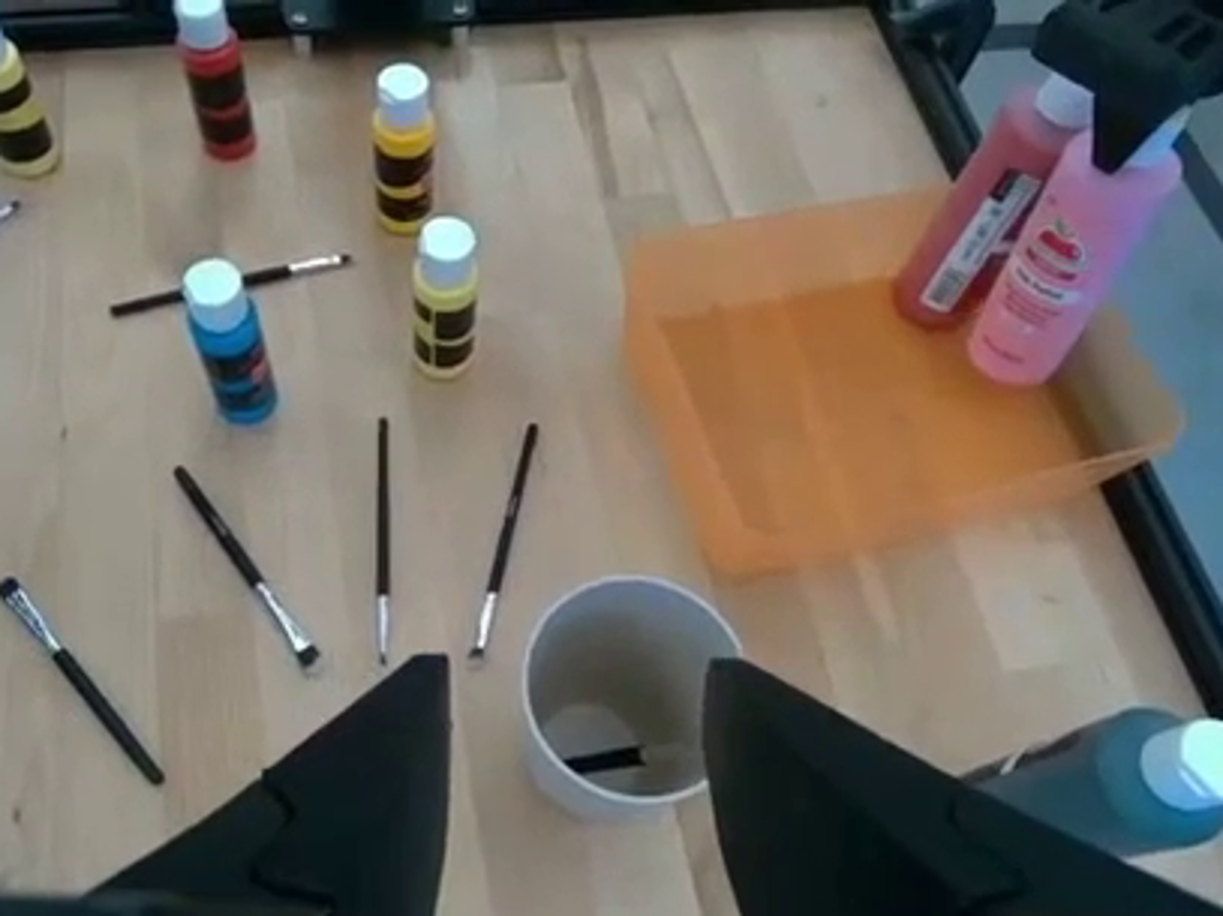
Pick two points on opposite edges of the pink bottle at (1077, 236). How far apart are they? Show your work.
Actual size ≈ 5.0 cm
Edge pixels: (1034, 208), (1122, 265)
Size in pixels = √((1122 - 1034)² + (265 - 208)²) = 105 px
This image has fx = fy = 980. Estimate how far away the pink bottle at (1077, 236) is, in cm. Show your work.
Depth = focal length × actual size / size in pixels = 980 × 5.0 / 105 = 46.7 cm
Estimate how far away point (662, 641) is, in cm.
40.0
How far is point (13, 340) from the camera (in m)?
0.546
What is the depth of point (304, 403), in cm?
54.1
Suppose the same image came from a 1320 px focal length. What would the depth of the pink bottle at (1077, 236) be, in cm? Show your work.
Depth = focal length × actual size / size in pixels = 1320 × 5.0 / 105 = 62.9 cm
